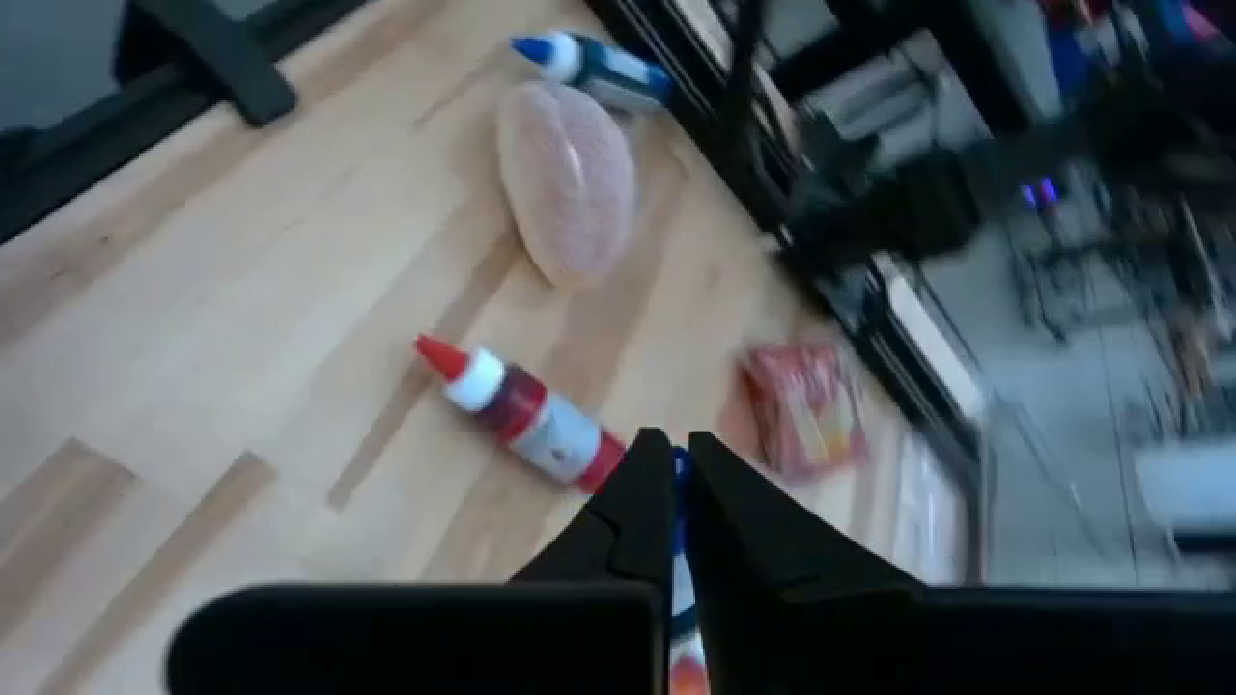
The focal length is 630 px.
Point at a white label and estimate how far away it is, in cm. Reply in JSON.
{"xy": [561, 443], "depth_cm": 29.9}
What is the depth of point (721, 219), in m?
0.505
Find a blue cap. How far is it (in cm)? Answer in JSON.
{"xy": [530, 47], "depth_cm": 36.9}
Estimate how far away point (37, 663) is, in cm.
18.5
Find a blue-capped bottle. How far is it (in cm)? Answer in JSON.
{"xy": [628, 85], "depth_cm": 41.4}
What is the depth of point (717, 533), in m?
0.077
